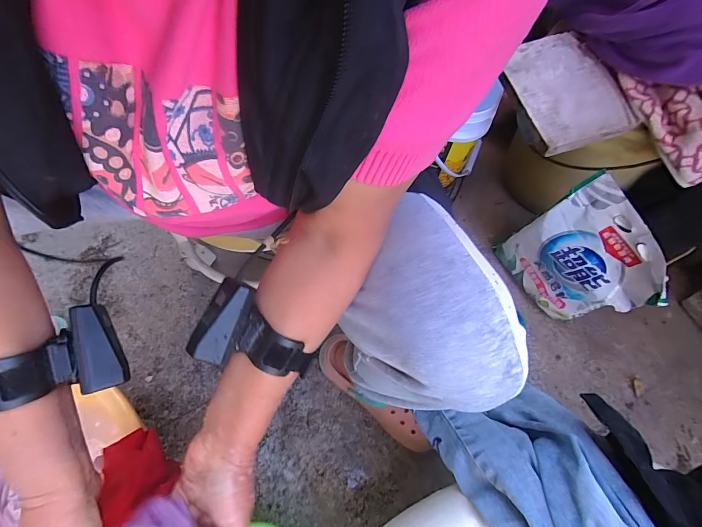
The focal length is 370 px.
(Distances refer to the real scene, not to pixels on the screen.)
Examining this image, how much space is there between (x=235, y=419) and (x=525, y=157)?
29.38 inches

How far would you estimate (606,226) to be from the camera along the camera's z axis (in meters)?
0.60

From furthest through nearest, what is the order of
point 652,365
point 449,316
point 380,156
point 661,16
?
point 652,365, point 661,16, point 449,316, point 380,156

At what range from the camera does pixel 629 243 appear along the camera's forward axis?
0.59m

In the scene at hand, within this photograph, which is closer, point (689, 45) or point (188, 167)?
point (188, 167)

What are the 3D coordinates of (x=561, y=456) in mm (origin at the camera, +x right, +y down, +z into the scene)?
(221, 203, 385)

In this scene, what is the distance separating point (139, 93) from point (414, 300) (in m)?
0.22

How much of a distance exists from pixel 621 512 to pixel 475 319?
0.826ft

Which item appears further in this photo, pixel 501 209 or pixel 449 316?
pixel 501 209

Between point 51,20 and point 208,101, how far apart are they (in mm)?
69

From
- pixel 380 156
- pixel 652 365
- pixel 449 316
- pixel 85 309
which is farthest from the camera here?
pixel 652 365

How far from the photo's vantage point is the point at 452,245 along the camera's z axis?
0.30 meters

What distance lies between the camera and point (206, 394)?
670mm

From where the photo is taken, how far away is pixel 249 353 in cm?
31.6

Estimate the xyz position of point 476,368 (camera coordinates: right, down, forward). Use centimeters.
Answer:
(8.7, 7.3, 25.6)

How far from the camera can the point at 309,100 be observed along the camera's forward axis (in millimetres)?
156

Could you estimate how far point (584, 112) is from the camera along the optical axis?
0.56 metres

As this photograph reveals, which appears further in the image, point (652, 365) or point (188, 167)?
point (652, 365)

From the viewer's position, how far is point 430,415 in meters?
0.50

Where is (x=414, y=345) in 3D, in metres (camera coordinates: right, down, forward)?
(0.048, 0.061, 0.275)

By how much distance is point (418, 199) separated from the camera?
349 millimetres

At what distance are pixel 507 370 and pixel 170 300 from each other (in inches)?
26.61

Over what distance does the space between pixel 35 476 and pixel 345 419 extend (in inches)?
18.58
